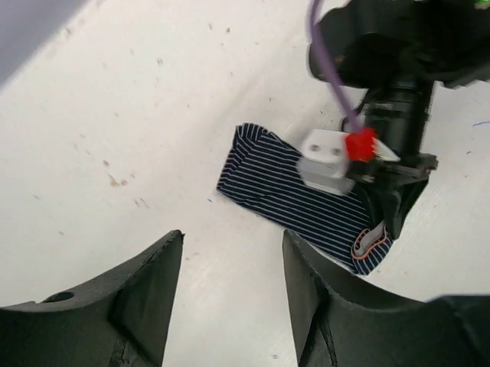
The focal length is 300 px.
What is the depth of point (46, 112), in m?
0.423
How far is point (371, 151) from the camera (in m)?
0.224
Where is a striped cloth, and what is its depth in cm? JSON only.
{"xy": [259, 179], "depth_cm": 38.2}
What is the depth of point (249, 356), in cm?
34.8
